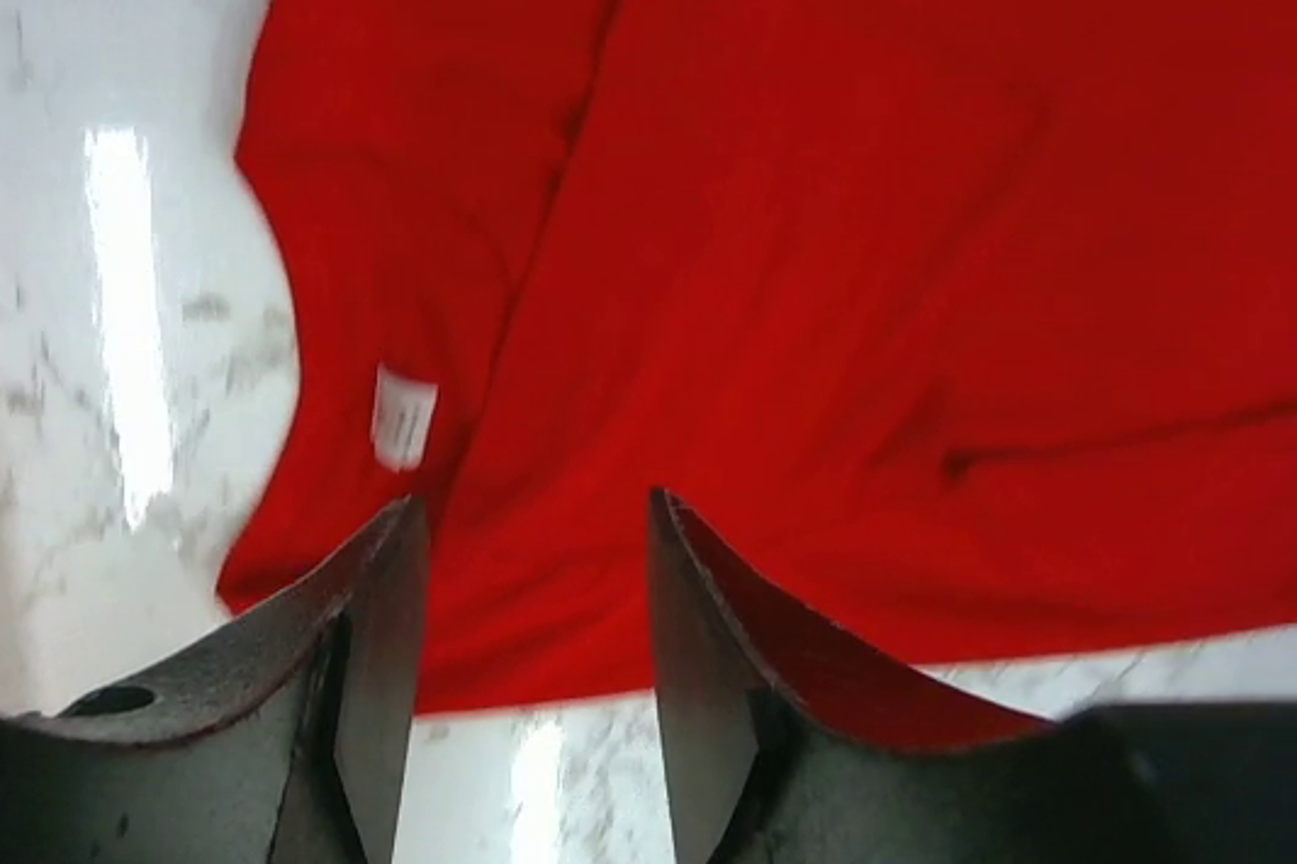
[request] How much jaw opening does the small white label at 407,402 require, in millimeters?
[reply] Just about 19 millimeters.
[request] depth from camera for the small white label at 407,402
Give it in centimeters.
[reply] Its depth is about 30.3 centimeters.
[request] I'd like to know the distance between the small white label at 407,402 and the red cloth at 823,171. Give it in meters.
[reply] Around 0.156 meters, point to point.
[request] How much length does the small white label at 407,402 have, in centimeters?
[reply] About 3.0 centimeters.
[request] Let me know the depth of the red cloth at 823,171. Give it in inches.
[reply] 12.4 inches.
